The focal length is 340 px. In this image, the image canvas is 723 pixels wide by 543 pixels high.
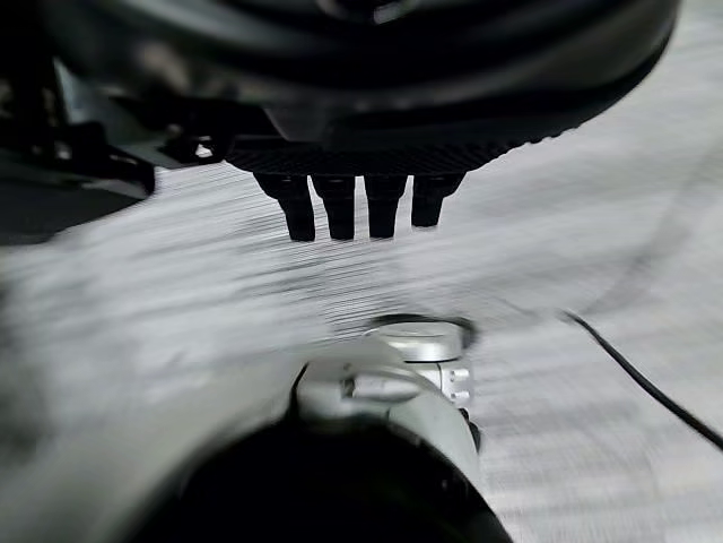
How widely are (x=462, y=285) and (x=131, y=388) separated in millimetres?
650

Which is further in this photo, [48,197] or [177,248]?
[177,248]

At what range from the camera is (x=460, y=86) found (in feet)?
0.166

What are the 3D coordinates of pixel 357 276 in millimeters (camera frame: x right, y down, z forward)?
(-7, -10, 629)

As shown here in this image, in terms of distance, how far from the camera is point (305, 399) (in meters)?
0.187

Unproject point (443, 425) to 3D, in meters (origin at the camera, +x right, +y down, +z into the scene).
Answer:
(0.045, 0.079, 0.188)

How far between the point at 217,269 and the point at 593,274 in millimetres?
684

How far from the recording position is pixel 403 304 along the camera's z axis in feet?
2.025

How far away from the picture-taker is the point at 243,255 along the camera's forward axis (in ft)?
2.147

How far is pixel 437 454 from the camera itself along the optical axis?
16.4 centimetres

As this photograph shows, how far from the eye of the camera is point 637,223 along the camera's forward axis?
58.8 centimetres

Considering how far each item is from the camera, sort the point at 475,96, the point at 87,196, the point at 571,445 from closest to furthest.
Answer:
the point at 475,96 < the point at 87,196 < the point at 571,445

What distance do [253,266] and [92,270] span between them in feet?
1.128

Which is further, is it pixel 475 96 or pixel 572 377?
pixel 572 377

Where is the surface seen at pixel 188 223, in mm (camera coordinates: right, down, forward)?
(-342, -116, 672)

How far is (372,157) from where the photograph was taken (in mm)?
67

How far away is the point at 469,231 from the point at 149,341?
64.0 cm

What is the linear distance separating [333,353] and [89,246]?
2.314 ft

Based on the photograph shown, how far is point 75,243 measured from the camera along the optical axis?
2.297 feet

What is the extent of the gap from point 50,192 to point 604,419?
74.8 cm

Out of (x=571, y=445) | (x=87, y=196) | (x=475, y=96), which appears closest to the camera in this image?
(x=475, y=96)

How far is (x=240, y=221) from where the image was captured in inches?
25.96
